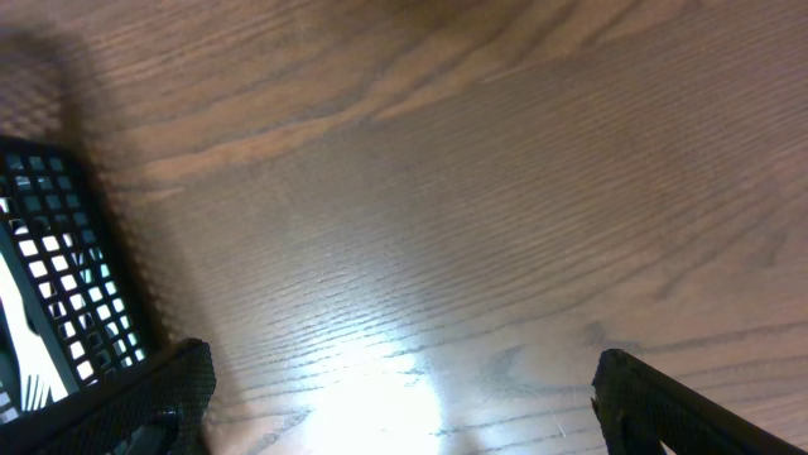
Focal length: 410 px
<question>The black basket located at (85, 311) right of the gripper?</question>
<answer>No.</answer>
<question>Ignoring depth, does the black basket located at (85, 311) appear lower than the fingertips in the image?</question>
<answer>No.</answer>
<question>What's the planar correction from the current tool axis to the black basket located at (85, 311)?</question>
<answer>Left: 18.6 cm / down: 7.4 cm.</answer>
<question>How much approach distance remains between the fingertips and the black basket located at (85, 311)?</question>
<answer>12.3 cm.</answer>
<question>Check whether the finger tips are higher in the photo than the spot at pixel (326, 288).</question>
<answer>No.</answer>
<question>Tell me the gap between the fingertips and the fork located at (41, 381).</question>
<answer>33.4 cm.</answer>
